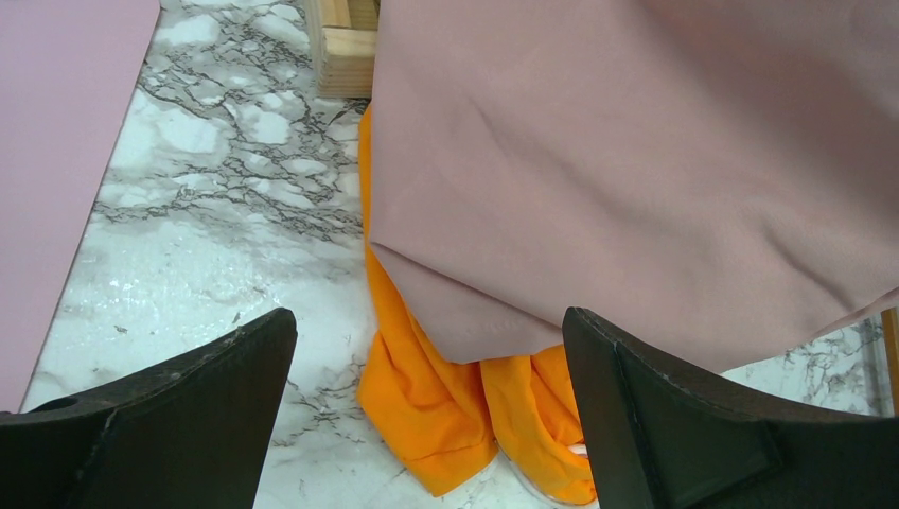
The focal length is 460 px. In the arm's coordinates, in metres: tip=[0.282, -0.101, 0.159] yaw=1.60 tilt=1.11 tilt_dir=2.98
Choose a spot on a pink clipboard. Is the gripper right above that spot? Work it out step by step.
Pink clipboard: pixel (73, 41)
Going straight down, the gripper lands at: (355, 336)
Error right in the image ≈ -0.160 m
Error up in the image ≈ 0.158 m
Image right, in the arm's axes = (cos(yaw), sin(yaw)) = (cos(1.60), sin(1.60)) = (-0.029, 1.000)
Image up, in the arm's axes = (-sin(yaw), cos(yaw)) = (-1.000, -0.029)
Move = error right · image right + error up · image up = -0.160 · (-0.029, 1.000) + 0.158 · (-1.000, -0.029) = (-0.153, -0.165) m
Goal = tip + move = (0.282, -0.101) + (-0.153, -0.165) = (0.129, -0.266) m
Length of the move = √((-0.153)² + (-0.165)²) = 0.225 m
Lined up (within 0.02 m)? 0.225 ≥ 0.02, so no
